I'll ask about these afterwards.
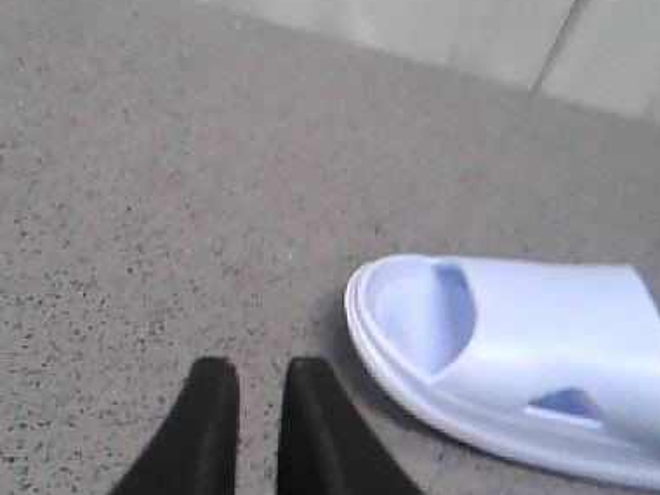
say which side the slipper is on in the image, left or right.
right

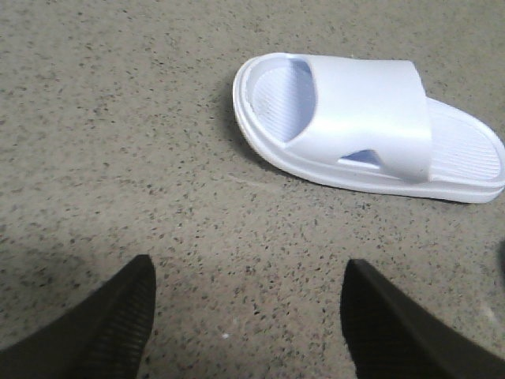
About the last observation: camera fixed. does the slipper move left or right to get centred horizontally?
left

